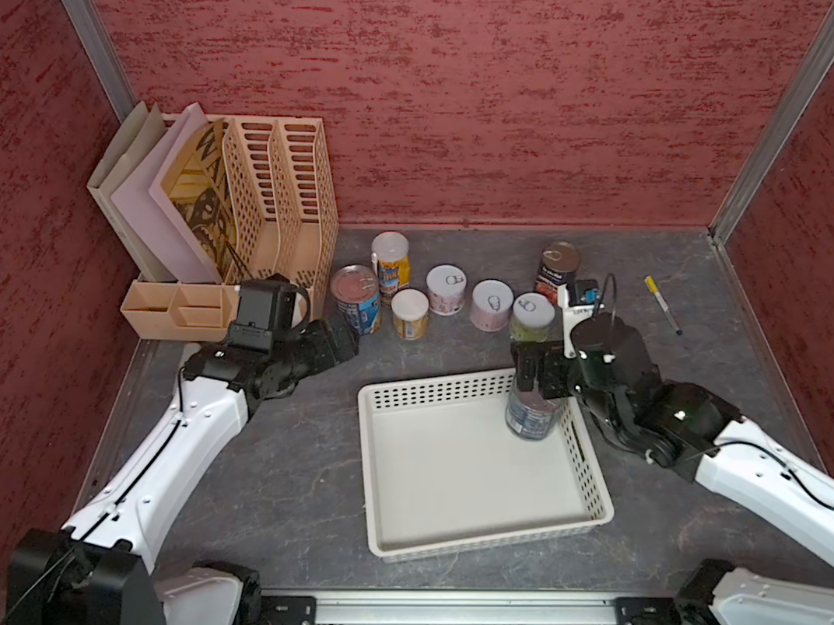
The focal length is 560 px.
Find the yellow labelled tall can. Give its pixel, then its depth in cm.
(390, 249), 101.3 cm
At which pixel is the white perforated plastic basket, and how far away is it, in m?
(446, 469), 0.901 m
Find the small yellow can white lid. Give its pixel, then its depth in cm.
(410, 307), 101.3 cm
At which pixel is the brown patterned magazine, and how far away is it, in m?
(197, 184), 0.984 m
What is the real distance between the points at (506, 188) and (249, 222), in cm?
53.5
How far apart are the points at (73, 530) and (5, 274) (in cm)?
48.2
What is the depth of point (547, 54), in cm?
95.3
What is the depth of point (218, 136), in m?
1.013
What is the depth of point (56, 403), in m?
0.854
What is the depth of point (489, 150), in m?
1.114
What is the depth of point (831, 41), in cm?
91.8
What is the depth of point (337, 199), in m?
1.183
